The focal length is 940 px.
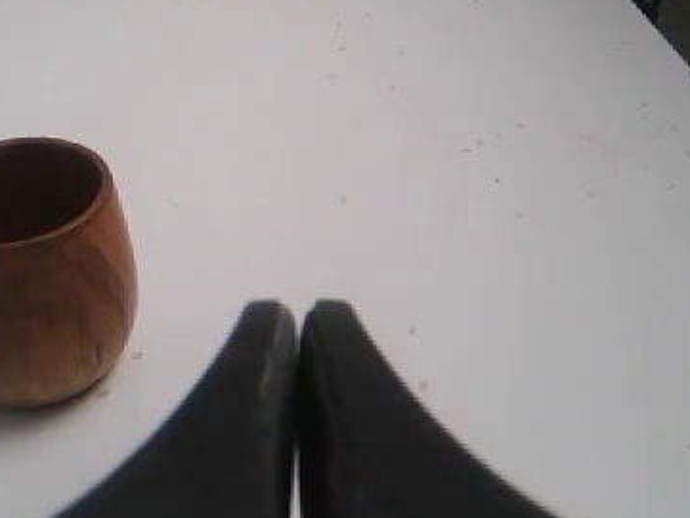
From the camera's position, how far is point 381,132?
49.8 centimetres

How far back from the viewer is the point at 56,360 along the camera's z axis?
328 mm

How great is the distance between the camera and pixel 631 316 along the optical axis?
39.7cm

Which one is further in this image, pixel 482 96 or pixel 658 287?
pixel 482 96

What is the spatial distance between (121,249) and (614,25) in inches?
15.54

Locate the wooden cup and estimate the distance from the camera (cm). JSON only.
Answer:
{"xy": [27, 276], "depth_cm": 30.6}

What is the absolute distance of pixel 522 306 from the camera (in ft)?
1.308

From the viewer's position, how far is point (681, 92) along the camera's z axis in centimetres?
54.0

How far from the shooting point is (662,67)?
0.564 meters

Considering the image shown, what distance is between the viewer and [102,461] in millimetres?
330

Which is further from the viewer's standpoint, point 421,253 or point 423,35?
point 423,35

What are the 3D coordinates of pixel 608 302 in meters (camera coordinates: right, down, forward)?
(0.108, 0.017, 0.403)

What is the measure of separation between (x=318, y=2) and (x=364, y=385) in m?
0.557

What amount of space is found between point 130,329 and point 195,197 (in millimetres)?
100

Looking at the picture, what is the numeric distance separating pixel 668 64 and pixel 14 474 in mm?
431

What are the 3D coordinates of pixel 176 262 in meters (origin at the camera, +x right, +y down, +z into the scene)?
(-0.073, 0.002, 0.410)

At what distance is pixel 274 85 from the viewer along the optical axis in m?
0.534

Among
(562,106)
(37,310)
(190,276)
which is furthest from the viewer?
(562,106)
